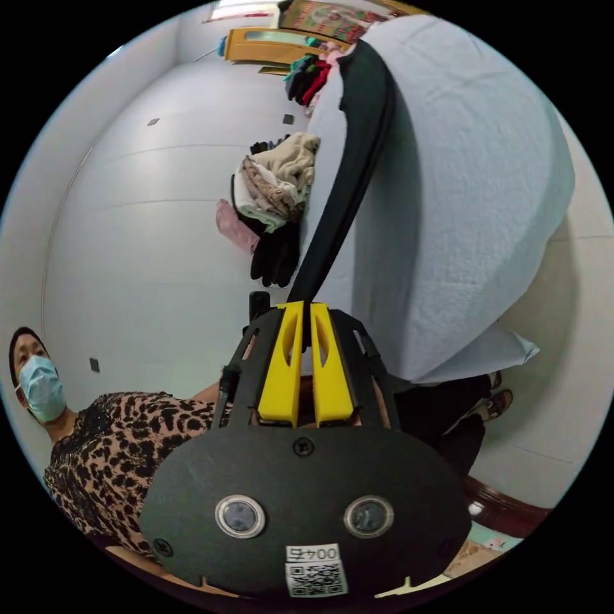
Question: Given 1.2 inches, is the point at (331, 393) nearer the camera than that? Yes or no?
Answer: no

Question: distance camera the point at (217, 305)
No need to be exact.
Answer: 43 inches

Question: Is it more than 60 inches from the camera to the point at (196, 269)? Yes or no?
Answer: no

Question: Going by depth from the camera, is the point at (182, 369) the nearer one relative to the point at (432, 175)? Yes or no?
Answer: no

